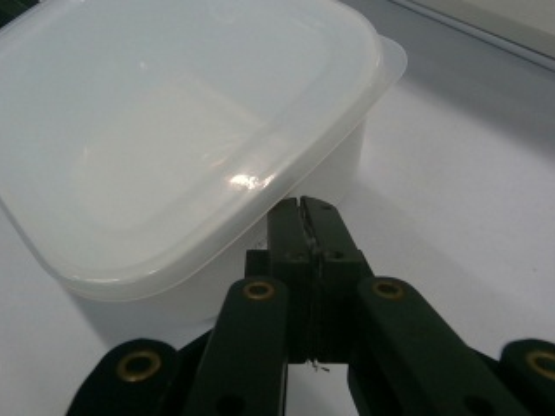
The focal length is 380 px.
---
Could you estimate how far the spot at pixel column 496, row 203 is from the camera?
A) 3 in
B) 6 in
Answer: B
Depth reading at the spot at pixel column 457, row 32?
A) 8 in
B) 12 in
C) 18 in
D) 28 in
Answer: A
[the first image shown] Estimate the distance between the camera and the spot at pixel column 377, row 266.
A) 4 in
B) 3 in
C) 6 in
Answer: C
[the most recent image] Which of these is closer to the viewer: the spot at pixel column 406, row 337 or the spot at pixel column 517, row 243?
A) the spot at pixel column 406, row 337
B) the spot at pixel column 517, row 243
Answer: A
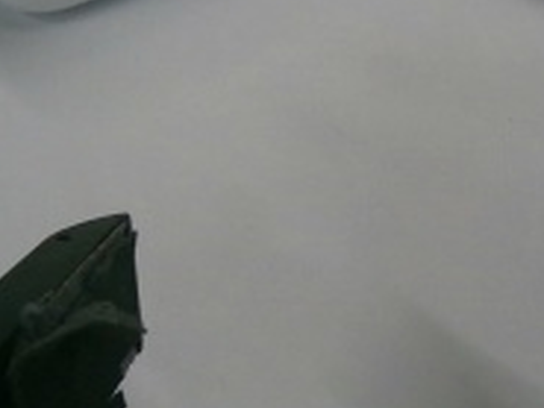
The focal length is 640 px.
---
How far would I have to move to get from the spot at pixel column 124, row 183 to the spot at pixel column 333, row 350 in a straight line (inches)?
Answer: 3 in
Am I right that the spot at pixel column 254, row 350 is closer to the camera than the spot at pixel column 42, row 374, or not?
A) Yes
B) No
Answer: B
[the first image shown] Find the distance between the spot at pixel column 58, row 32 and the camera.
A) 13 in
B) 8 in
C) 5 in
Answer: C
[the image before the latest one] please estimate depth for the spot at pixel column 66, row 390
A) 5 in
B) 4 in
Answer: A
